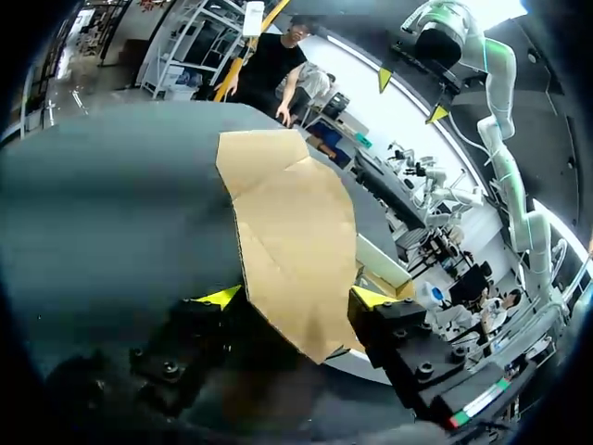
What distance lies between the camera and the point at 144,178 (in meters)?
0.169

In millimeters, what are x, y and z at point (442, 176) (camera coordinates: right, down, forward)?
(1096, -313, 1170)

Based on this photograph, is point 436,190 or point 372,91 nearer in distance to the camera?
point 436,190

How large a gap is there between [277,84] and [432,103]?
159.33 inches

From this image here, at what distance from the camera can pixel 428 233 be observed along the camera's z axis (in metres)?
1.682

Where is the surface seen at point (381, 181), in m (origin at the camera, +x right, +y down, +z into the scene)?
(0.580, -0.255, 1.264)

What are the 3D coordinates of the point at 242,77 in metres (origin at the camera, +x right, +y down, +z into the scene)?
(-0.416, -1.048, 1.146)

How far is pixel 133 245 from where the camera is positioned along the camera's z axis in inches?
4.76

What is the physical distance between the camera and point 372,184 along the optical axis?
1.267 m

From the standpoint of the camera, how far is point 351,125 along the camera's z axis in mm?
4144

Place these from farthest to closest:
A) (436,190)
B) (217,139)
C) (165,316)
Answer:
(436,190)
(217,139)
(165,316)

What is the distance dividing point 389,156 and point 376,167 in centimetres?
325.3

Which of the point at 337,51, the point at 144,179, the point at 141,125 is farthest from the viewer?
the point at 337,51

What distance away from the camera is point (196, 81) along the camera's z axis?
7.440ft

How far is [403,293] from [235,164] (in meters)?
0.333

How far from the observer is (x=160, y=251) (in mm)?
135

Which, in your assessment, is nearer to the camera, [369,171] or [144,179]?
[144,179]

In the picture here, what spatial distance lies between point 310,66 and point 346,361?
526.4 centimetres

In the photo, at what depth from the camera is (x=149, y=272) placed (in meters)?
0.118

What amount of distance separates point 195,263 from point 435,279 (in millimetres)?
4342

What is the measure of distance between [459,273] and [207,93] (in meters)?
7.888

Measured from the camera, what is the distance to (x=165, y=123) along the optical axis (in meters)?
0.263

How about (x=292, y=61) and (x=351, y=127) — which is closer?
(x=292, y=61)
